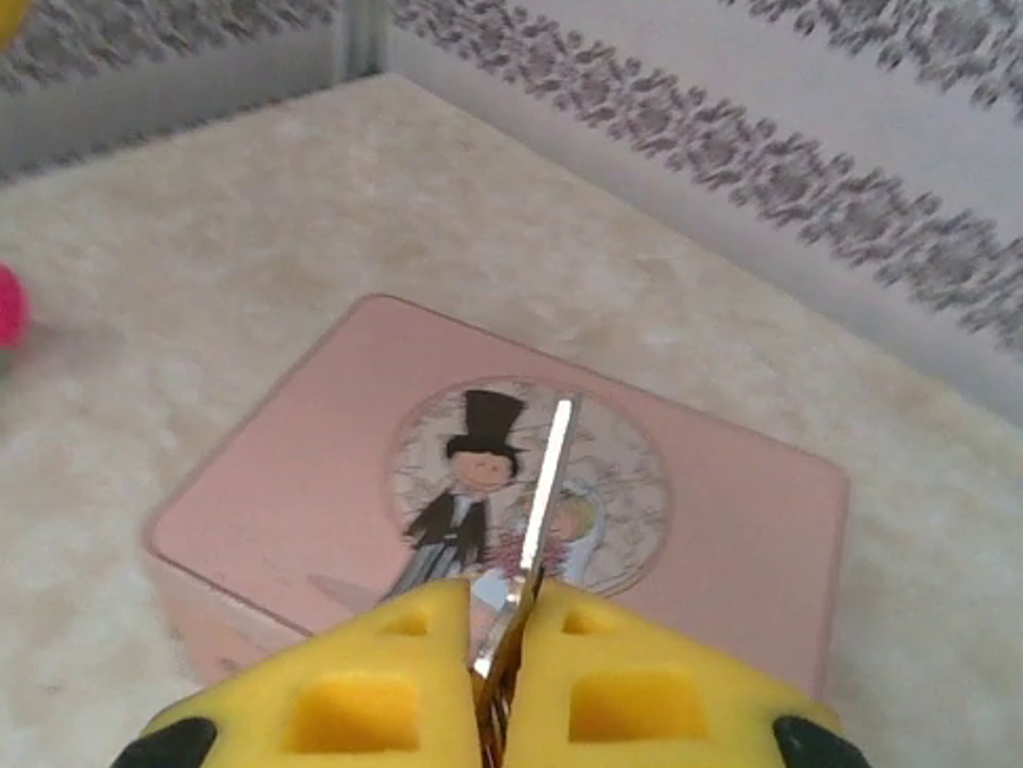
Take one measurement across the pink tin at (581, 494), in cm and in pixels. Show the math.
Actual size ≈ 27.2 cm
Opposite edges: (181, 485), (847, 501)
Size in pixels = √((847 − 181)² + (501 − 485)²) = 666 px
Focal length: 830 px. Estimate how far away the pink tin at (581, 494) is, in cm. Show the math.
Depth = focal length × actual size / size in pixels = 830 × 27.2 / 666 = 33.9 cm
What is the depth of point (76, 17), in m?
0.648
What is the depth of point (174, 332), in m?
0.507
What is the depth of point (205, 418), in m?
0.457
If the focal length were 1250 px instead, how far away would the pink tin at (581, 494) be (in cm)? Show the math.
Depth = focal length × actual size / size in pixels = 1250 × 27.2 / 666 = 51.1 cm
